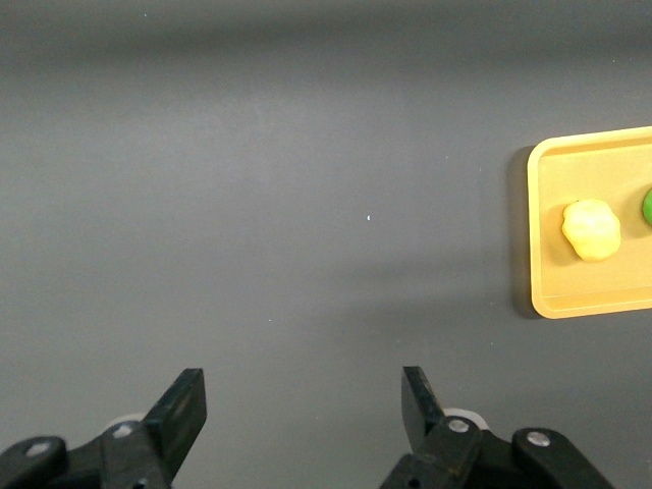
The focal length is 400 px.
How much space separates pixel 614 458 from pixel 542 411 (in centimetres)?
15.1

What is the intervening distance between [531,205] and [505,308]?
163 millimetres

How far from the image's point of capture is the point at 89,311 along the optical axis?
61.1 centimetres

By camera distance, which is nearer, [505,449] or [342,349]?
[505,449]

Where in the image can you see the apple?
(646,207)

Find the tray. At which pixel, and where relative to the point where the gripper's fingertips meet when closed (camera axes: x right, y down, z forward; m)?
[585, 303], offset (0.399, 0.020, 0.430)

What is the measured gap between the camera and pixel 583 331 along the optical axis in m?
0.617

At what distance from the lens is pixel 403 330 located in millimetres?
617

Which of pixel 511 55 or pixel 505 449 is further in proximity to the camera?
pixel 511 55

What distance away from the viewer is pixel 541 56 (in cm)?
55.6

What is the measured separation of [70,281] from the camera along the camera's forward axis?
604mm

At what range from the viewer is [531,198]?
1.847 ft

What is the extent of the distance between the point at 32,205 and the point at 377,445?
2.151ft

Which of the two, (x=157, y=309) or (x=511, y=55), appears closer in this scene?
(x=511, y=55)

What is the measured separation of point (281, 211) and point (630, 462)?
0.701 metres

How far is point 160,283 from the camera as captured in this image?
1.984 feet

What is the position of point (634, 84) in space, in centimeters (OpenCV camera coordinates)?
(43.7, -23.6, 56.2)

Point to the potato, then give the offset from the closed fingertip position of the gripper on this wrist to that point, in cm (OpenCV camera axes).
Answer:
(591, 229), offset (37.3, -8.9, 37.7)

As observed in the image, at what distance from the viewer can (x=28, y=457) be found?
9.6 centimetres

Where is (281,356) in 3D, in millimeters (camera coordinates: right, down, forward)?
(-75, 169, 622)
